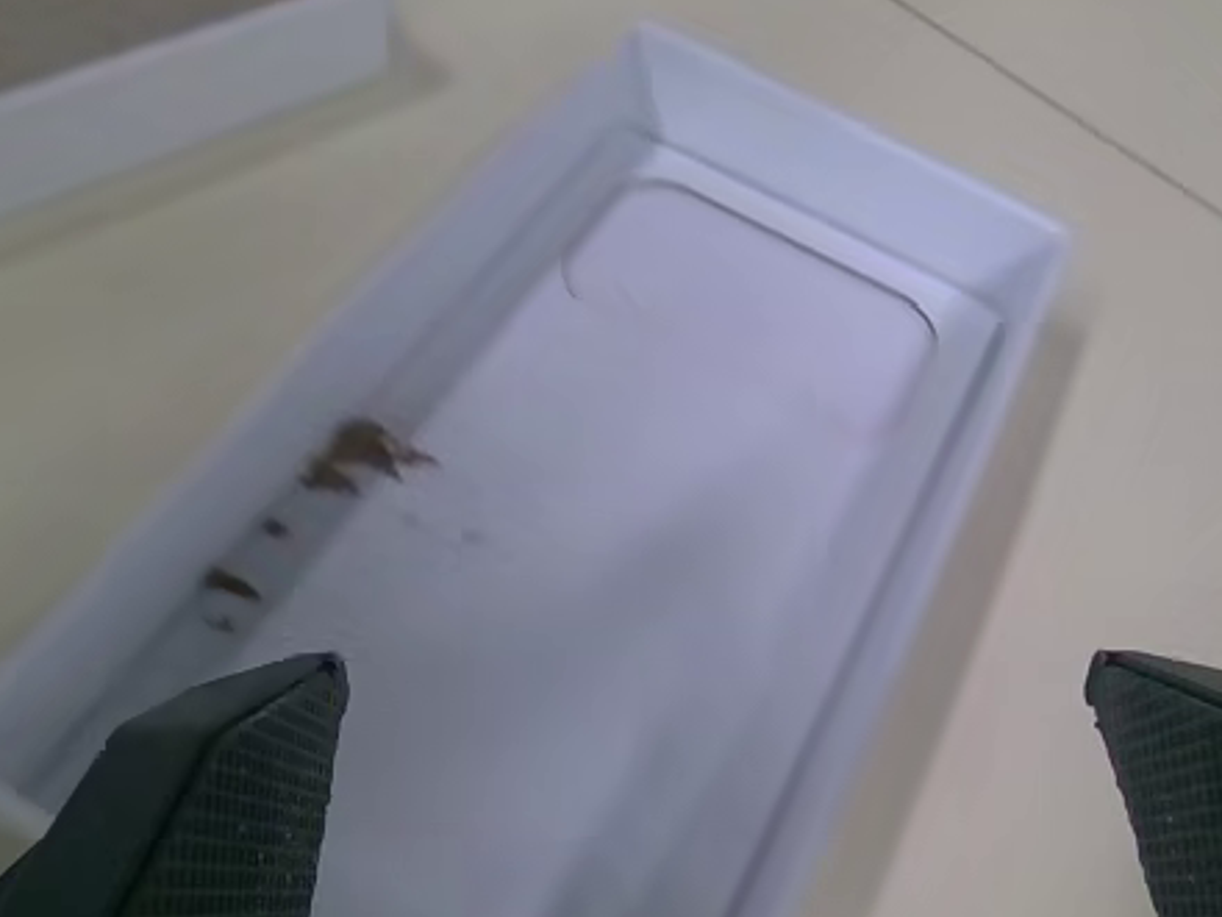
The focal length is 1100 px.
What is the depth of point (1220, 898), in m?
0.081
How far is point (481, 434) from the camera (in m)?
0.203
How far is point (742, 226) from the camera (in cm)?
24.7
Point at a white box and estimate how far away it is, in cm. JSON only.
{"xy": [704, 345], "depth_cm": 22.5}
